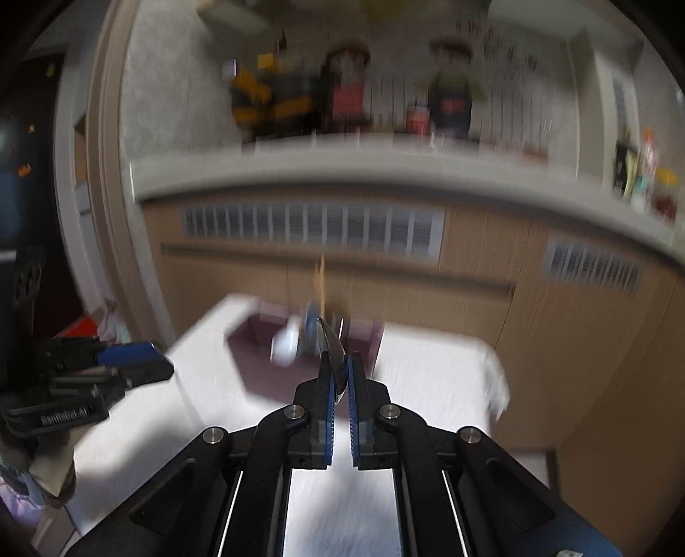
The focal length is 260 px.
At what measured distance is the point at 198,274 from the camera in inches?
24.37

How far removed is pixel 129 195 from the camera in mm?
532

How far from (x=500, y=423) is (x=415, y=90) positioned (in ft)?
3.545

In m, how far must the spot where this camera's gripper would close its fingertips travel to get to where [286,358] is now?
0.165

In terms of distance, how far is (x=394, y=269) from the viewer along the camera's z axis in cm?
45.8

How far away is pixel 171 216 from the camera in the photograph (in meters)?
0.565

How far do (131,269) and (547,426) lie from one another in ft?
4.171

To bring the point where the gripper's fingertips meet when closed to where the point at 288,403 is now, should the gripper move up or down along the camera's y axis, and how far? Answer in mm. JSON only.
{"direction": "down", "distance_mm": 112}

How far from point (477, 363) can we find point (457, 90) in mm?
883

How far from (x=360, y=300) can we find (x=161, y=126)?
31.45 inches

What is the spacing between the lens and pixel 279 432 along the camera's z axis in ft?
0.234

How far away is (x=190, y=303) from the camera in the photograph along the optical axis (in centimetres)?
68.7

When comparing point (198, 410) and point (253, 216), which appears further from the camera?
point (253, 216)

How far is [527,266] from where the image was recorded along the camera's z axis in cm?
36.7

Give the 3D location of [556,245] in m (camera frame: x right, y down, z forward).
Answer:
(0.365, -0.076, 0.331)

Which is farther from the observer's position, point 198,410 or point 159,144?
point 159,144

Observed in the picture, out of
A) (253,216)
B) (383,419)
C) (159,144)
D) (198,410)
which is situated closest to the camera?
(383,419)

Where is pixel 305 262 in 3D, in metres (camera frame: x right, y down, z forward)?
(-0.068, -0.055, 0.508)

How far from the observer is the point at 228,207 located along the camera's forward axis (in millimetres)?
500

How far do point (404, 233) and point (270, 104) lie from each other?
46.8cm

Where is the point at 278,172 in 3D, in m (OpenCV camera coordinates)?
(-0.107, -0.203, 0.410)

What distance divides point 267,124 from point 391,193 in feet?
1.388

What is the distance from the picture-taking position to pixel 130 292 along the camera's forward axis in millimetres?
594

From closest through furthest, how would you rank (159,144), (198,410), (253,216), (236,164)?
(198,410), (236,164), (253,216), (159,144)

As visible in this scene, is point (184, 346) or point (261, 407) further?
point (184, 346)

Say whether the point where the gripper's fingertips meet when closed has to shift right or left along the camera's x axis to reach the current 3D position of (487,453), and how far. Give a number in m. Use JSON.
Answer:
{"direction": "right", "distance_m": 0.041}

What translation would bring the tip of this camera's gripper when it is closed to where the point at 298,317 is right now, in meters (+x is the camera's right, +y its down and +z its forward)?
(-0.057, -0.002, 0.214)
